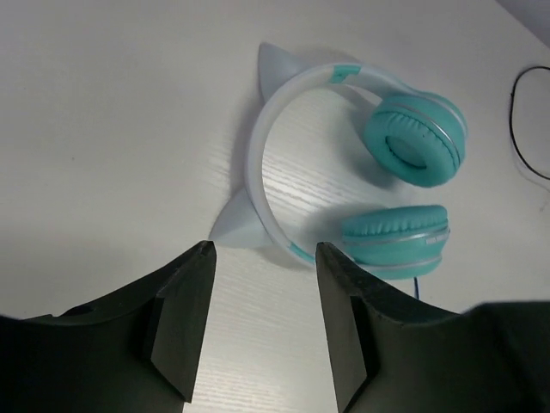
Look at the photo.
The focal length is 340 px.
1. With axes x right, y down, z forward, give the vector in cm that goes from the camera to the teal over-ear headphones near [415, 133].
[10.4, -5.9, 25.3]
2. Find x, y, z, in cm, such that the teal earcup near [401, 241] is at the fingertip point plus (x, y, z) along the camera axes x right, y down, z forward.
[9.7, 0.6, 9.6]
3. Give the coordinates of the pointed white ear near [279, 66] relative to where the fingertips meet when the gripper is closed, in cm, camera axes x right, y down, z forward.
[0.8, -13.8, 13.3]
